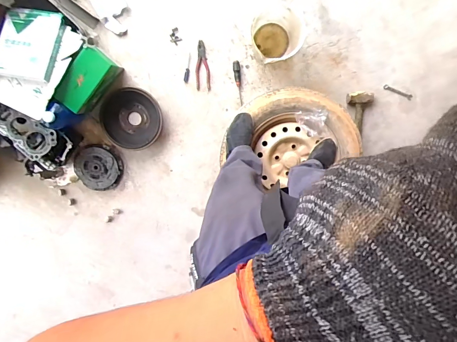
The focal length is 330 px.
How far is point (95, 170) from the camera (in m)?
1.448
